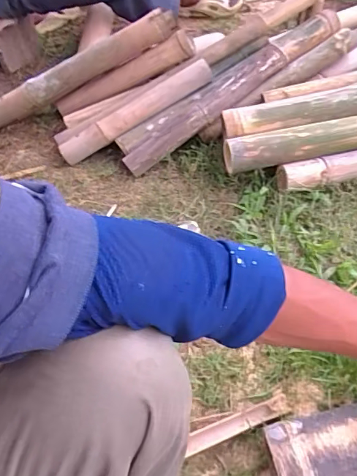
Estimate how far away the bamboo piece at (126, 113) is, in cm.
105.0
